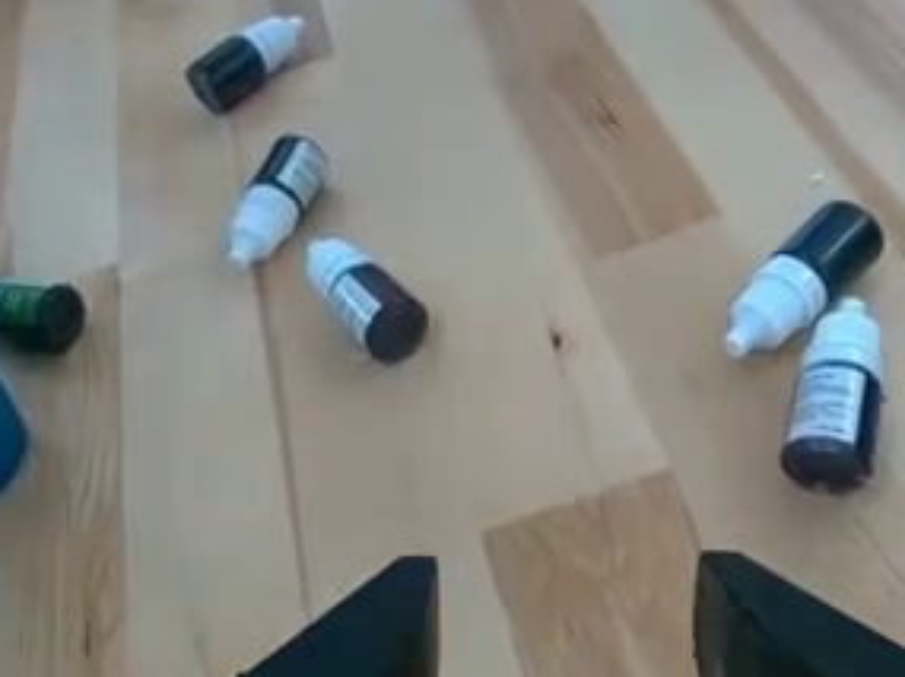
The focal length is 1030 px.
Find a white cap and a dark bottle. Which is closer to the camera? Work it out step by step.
White cap: pixel (779, 303), depth ≈ 24.1 cm
Dark bottle: pixel (379, 309), depth ≈ 26.6 cm
Compare the depths: 24.1 < 26.6
Answer: white cap
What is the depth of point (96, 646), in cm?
24.3
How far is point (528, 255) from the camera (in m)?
0.29
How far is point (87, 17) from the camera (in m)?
0.45
